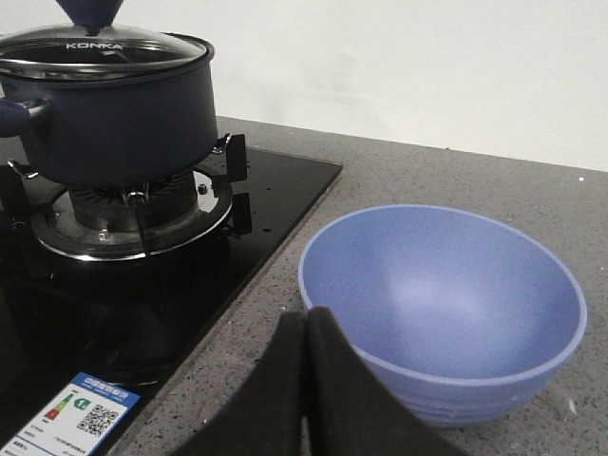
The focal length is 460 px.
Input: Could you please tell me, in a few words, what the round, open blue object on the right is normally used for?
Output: Holding or serving food
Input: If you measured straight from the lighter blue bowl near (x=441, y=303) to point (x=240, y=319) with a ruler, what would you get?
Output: 5 inches
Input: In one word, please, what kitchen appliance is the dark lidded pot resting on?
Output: Stove
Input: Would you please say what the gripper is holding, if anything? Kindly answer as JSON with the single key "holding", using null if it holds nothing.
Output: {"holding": null}
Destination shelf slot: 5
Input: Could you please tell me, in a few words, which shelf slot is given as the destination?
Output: Slot 5
